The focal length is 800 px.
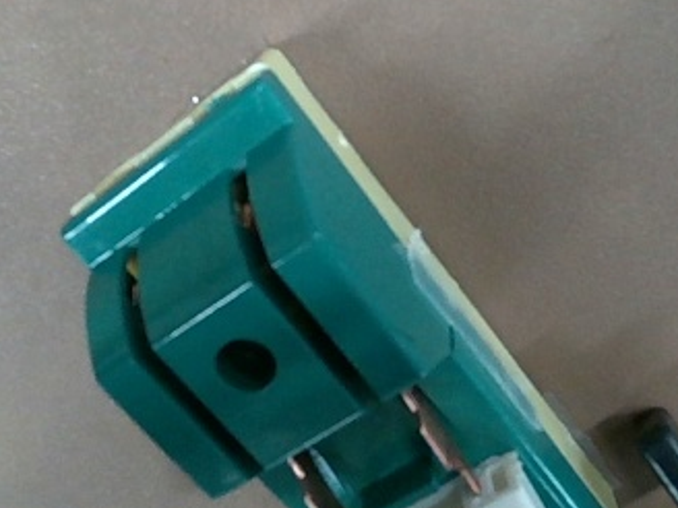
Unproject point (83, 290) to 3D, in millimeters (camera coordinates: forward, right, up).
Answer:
(158, -50, -7)

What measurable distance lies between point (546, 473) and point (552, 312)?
0.033 meters

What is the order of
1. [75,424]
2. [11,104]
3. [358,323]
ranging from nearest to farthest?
[358,323]
[11,104]
[75,424]

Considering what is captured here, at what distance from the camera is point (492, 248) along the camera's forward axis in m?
0.152

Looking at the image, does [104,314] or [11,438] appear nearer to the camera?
[104,314]

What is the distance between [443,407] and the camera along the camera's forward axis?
0.431 feet

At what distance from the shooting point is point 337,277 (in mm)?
106

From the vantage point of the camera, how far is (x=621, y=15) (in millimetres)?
135

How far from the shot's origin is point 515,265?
15.3 centimetres

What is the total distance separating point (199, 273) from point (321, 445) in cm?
3.7

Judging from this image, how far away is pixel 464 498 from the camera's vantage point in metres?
0.129

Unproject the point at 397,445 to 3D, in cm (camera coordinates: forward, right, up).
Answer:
(13.1, 1.0, -3.2)

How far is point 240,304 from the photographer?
0.348 feet

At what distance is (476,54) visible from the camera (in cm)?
13.9

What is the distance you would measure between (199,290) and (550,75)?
73mm

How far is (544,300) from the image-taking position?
0.155 metres

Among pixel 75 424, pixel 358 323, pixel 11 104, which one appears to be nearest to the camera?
pixel 358 323

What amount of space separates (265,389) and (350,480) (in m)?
0.033

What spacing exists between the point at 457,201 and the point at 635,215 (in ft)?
0.110

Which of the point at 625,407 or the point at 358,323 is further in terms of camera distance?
the point at 625,407

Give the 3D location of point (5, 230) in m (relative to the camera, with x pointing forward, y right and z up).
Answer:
(0.154, -0.064, 0.004)

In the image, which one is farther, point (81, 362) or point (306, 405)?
point (81, 362)

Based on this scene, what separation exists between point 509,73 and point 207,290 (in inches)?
2.65
